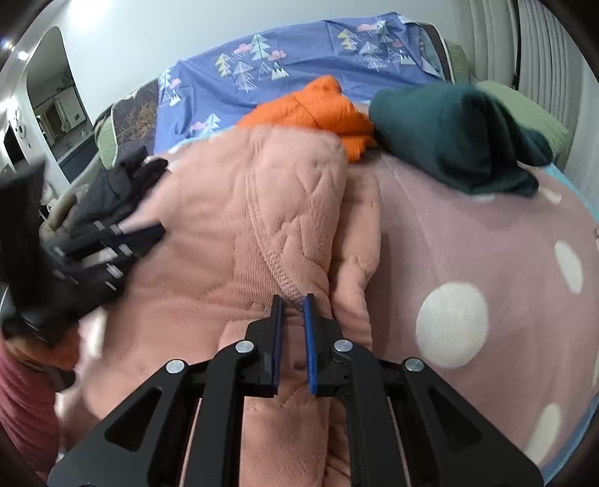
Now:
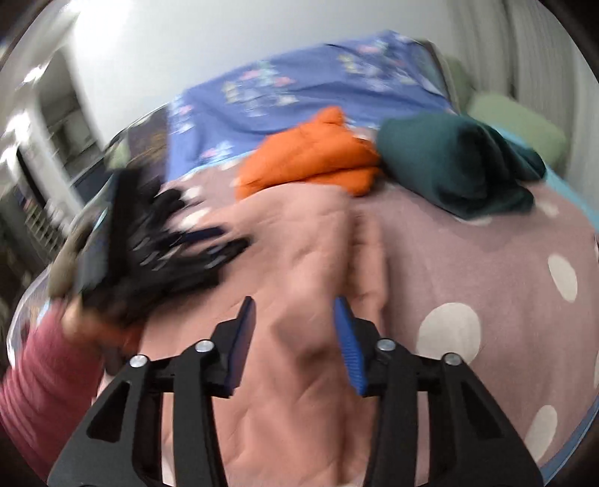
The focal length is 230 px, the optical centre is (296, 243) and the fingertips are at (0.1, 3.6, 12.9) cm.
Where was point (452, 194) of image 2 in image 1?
[455, 165]
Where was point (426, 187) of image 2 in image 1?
[426, 157]
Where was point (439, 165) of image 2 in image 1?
[442, 131]
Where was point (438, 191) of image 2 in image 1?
[439, 161]
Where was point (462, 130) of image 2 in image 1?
[468, 96]
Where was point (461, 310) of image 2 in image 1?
[466, 291]
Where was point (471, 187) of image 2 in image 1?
[476, 160]
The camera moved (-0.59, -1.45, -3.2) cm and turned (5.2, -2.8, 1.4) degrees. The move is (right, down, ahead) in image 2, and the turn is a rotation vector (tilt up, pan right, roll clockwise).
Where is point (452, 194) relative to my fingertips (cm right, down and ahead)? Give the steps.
Match in image 1: (455, 165)
Lens distortion: too large to triangulate
Estimated depth ≈ 25.1 cm
Right of the camera ≈ 20.8 cm
Down from the camera ≈ -6.5 cm
From the fingertips = (right, down, depth) − fingertips = (20.8, -6.5, 25.1) − (0.1, 3.6, 12.9) = (20.7, -10.1, 12.2) cm
Between the fingers? no
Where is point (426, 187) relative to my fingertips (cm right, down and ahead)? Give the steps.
Match in image 1: (426, 157)
Lens distortion: too large to triangulate
Estimated depth ≈ 28.2 cm
Right of the camera ≈ 18.4 cm
Down from the camera ≈ -7.8 cm
From the fingertips = (right, down, depth) − fingertips = (18.4, -7.8, 28.2) − (0.1, 3.6, 12.9) = (18.3, -11.4, 15.3) cm
Between the fingers? no
